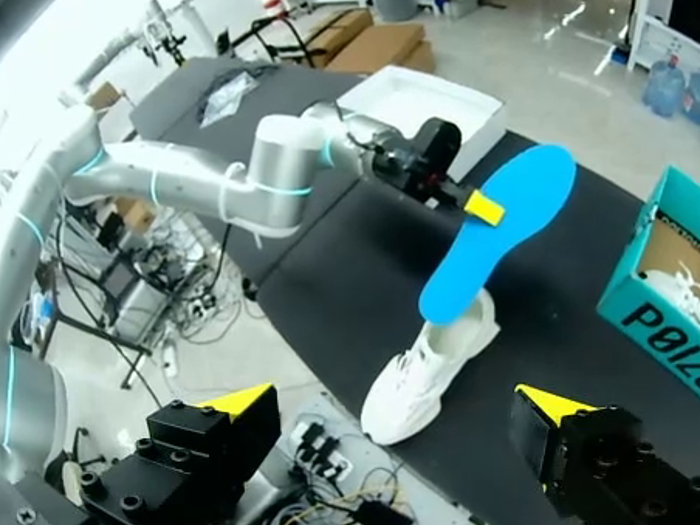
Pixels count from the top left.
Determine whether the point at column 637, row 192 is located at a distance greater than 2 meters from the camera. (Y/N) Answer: N
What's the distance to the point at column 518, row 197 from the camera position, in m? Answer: About 0.328 meters
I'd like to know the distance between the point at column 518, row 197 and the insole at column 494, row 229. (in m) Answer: About 0.047 meters
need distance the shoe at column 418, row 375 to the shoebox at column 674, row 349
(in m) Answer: About 0.427 meters
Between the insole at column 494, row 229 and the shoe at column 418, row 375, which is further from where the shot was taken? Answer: The shoe
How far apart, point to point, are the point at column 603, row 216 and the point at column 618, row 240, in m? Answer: About 0.064 meters
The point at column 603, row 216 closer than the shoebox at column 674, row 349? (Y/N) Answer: N
